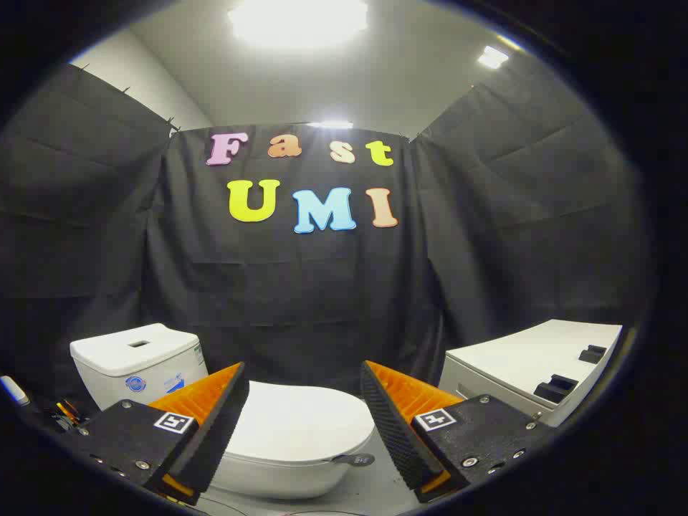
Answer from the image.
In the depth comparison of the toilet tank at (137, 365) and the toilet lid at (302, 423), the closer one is the toilet tank.
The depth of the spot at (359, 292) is 1.3 m.
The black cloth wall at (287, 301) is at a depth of 1.2 m.
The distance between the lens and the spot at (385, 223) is 1.4 m.
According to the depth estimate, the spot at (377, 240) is 1.3 m from the camera.
